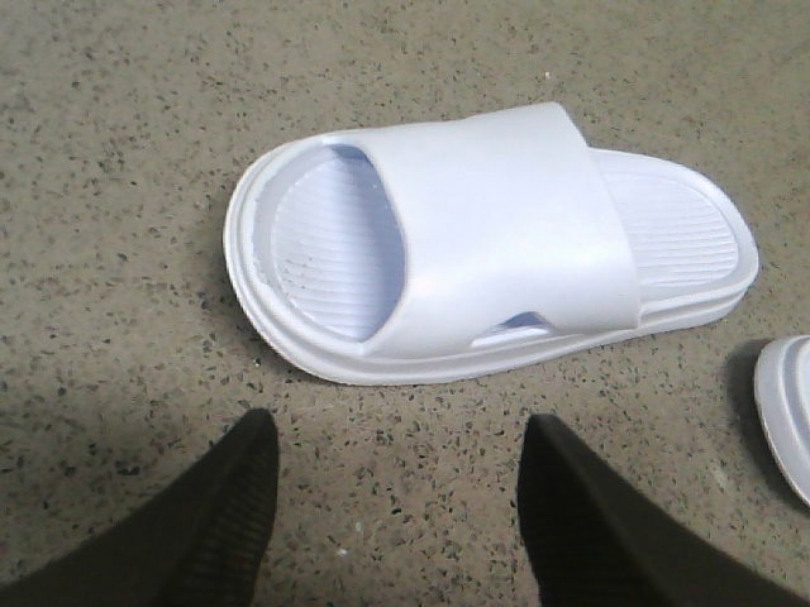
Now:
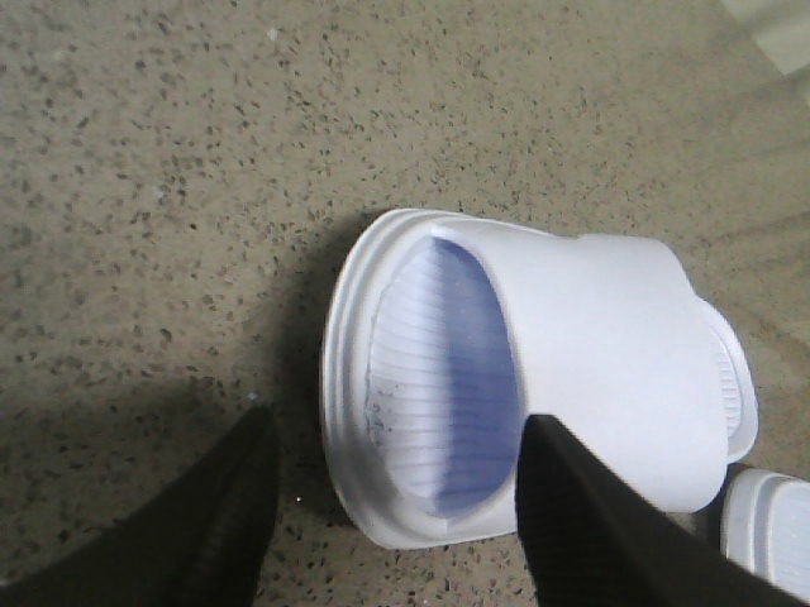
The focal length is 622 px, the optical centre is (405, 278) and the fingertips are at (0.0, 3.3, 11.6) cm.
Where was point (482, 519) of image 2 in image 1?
[387, 334]
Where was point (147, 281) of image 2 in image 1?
[102, 223]
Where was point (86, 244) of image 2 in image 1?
[51, 205]
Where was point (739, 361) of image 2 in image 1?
[727, 208]
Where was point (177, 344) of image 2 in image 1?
[132, 263]
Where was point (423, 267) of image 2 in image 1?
[329, 174]
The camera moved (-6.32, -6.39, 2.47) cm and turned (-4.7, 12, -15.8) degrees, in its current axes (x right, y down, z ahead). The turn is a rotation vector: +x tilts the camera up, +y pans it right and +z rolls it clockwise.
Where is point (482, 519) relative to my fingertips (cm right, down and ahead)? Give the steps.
Same point in image 1: (387, 334)
Lens distortion: small
Without the rotation = (387, 334) rotated by (4.7, -12, 15.8) degrees = (248, 259)
Parallax in y = 259 - 519 = -260 px
Pixels from centre = 259 - 278 = -19 px
Depth = (focal length × move down - pixels from centre × move ahead) / parallax = (622 × (-6.39) - (-19) × 2.47) / (-260) = (-3974.58 - (-46.93)) / (-260) = -3927.65 / (-260) = 15.1 cm
Right of the camera = (x - centre x) × depth / focal length = (482 - 405) × 15.1 / 622 = 1.9 cm
Down from the camera = (y - centre y) × depth / focal length = (519 - 278) × 15.1 / 622 = 5.9 cm
Offset = (right, down, depth) - fingertips = (1.9, 5.9, 15.1) - (0.0, 3.3, 11.6) = (1.9, 2.6, 3.5) cm
Between the fingers? no
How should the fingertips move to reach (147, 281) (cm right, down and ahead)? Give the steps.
Same point in image 1: (102, 223)
Lens distortion: small
Without the rotation = (102, 223) rotated by (4.7, -12, 15.8) degrees = (-46, 47)
Parallax in y = 47 - 281 = -234 px
Pixels from centre = 47 - 278 = -231 px
Depth = (focal length × move down - pixels from centre × move ahead) / parallax = (622 × (-6.39) - (-231) × 2.47) / (-234) = (-3974.58 - (-570.57)) / (-234) = -3404.01 / (-234) = 14.5 cm
Right of the camera = (x - centre x) × depth / focal length = (147 - 405) × 14.5 / 622 = -6.0 cm
Down from the camera = (y - centre y) × depth / focal length = (281 - 278) × 14.5 / 622 = 0.1 cm
Offset = (right, down, depth) - fingertips = (-6.0, 0.1, 14.5) - (0.0, 3.3, 11.6) = (-6.0, -3.2, 2.9) cm
Between the fingers? no
